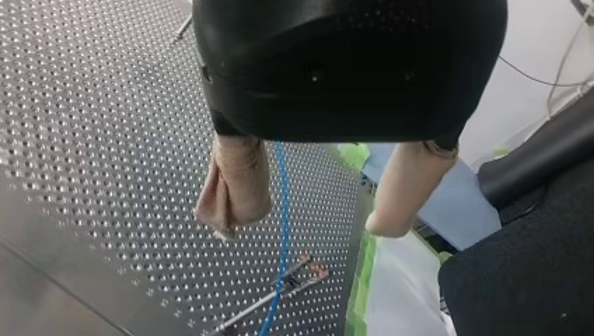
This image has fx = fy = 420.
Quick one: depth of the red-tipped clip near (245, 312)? Maybe 50 cm.
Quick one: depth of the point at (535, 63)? Maybe 154 cm.
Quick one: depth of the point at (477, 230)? Maybe 129 cm.
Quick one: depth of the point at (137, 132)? Maybe 61 cm.
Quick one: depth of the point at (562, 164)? Maybe 137 cm.
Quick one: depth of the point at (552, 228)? Maybe 97 cm.
